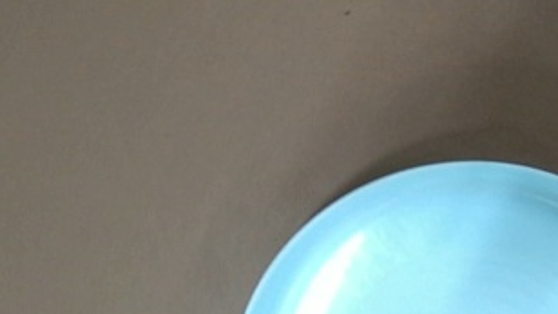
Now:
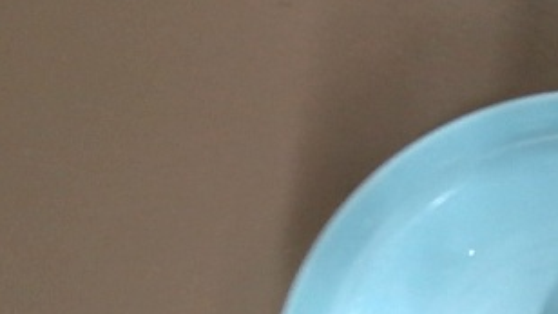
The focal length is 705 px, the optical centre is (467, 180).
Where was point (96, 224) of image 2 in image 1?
[129, 131]
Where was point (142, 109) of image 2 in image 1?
[198, 53]
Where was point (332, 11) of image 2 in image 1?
[381, 34]
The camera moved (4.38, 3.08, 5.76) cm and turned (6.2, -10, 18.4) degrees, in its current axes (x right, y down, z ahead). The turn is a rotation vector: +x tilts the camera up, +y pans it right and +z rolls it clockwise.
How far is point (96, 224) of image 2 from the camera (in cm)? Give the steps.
In image 1: (129, 131)
Lens distortion: small
Corrected for the turn = (129, 131) rotated by (-6.2, 10, -18.4) degrees = (280, 291)
Shift in x = 280 − 96 = 184 px
Pixels from centre = 280 − 467 = -187 px
Depth = (focal length × move right − pixels from centre × move ahead) ÷ shift = (705 × 4.38 − (-187) × 5.76) ÷ 184 = (3087.9 − (-1077.12)) ÷ 184 = 4165.02 ÷ 184 = 22.6 cm
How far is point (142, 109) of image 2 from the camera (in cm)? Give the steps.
In image 1: (198, 53)
Lens distortion: small
Corrected for the turn = (198, 53) rotated by (-6.2, 10, -18.4) degrees = (318, 201)
Shift in x = 318 − 142 = 176 px
Pixels from centre = 318 − 467 = -149 px
Depth = (focal length × move right − pixels from centre × move ahead) ÷ shift = (705 × 4.38 − (-149) × 5.76) ÷ 176 = (3087.9 − (-858.24)) ÷ 176 = 3946.14 ÷ 176 = 22.4 cm
